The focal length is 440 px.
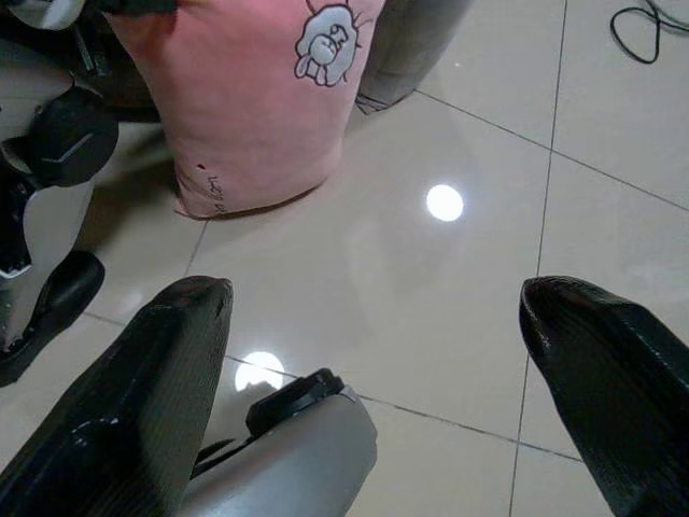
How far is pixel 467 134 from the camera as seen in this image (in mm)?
829

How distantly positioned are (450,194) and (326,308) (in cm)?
31.1

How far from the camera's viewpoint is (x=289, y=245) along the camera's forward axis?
2.182ft

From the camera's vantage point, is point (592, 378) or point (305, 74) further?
point (305, 74)

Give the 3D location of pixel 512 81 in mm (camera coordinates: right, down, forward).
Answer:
(349, -354, 896)

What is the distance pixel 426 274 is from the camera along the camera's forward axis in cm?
71.7

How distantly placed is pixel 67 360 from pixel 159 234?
0.644 ft

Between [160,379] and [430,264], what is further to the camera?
[430,264]

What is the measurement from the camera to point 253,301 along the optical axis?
631 mm

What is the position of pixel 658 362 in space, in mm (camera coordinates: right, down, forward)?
(46, 16, 63)

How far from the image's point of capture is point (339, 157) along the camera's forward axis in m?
0.684

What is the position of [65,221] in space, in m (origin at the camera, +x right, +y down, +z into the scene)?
(-0.275, -0.032, 0.434)

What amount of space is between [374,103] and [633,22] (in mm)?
769

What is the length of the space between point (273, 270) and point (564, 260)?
1.764 ft

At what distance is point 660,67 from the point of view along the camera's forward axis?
3.390ft

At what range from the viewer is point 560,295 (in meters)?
0.088

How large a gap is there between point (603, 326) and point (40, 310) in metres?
0.628

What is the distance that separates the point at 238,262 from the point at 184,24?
13.92 inches

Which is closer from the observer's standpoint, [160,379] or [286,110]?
[160,379]

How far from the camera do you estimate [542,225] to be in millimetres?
816

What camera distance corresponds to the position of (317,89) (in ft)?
1.445

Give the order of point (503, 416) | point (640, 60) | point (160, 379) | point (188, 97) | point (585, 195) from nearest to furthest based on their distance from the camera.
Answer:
point (160, 379), point (188, 97), point (503, 416), point (585, 195), point (640, 60)

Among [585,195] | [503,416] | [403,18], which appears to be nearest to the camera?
[403,18]
